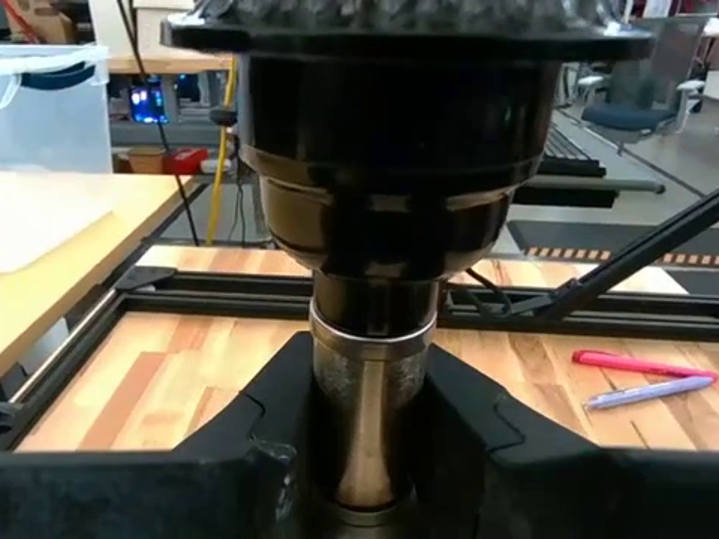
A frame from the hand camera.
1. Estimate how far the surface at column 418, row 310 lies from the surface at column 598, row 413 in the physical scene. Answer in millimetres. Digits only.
426
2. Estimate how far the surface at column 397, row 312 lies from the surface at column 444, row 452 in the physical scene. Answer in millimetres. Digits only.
24
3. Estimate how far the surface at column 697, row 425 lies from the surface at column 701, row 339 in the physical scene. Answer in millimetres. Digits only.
135
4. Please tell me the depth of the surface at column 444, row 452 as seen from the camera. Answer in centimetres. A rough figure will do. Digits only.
8
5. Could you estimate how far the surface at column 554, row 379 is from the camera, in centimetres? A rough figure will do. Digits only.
47
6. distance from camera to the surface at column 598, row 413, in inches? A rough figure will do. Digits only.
17
